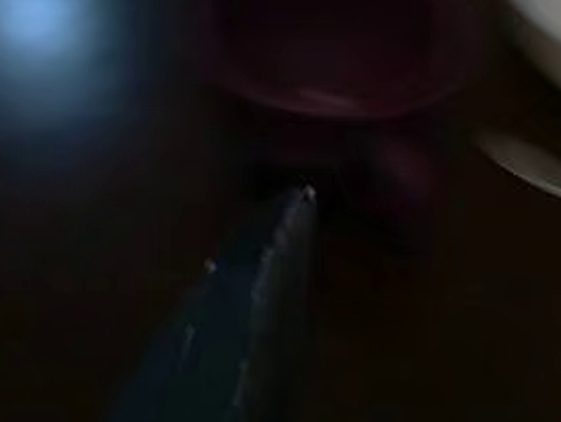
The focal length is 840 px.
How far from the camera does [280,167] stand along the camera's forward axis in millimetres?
280

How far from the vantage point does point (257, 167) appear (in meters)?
0.29

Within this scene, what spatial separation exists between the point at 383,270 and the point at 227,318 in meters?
0.21

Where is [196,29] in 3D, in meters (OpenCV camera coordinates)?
(-0.027, -0.060, 0.280)

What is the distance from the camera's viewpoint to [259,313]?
8.3cm

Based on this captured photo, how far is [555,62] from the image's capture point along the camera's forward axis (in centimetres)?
32.1

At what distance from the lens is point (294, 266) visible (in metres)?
0.10

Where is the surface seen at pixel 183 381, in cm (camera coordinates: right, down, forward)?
(-0.8, 1.4, 7.6)

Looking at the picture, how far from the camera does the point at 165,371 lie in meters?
0.08

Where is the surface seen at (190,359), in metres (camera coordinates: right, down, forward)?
(-0.008, 0.013, 0.078)

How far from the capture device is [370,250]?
29.6 cm

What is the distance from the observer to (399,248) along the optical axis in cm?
29.7

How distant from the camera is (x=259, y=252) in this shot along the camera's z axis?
91 mm
